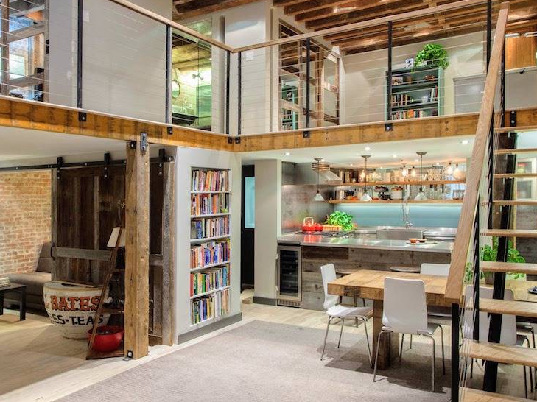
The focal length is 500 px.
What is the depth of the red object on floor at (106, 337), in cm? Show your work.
Endpoints: (89, 338), (123, 338)
Actual size: about 34.9 cm
Size in pixels = 123 - 89 = 34 px
Distance from the camera = focal length * actual size / size in pixels = 500 * 34.9 / 34 = 513.2 cm
